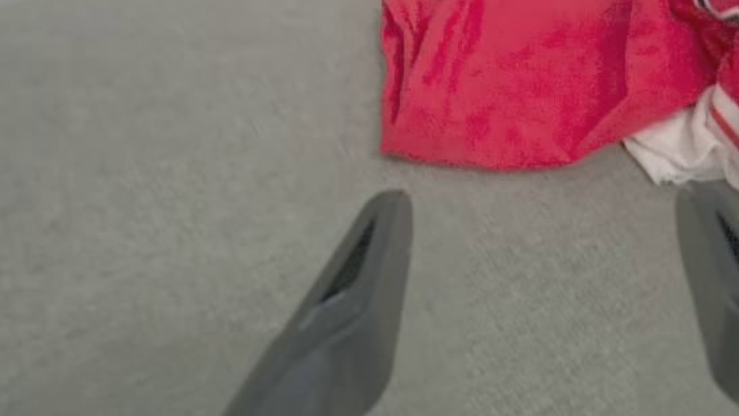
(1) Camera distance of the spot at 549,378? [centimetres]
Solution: Approx. 22.8 cm
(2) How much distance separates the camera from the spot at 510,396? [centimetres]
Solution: Approx. 22.6 cm
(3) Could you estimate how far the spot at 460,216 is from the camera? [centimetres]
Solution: Approx. 26.5 cm
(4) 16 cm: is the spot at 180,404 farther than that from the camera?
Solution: Yes
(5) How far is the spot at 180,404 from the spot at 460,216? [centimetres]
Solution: Approx. 10.9 cm
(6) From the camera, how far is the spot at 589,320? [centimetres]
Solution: Approx. 23.7 cm
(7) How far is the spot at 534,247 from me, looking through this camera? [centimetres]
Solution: Approx. 25.5 cm
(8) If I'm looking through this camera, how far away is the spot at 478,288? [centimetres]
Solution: Approx. 24.8 cm
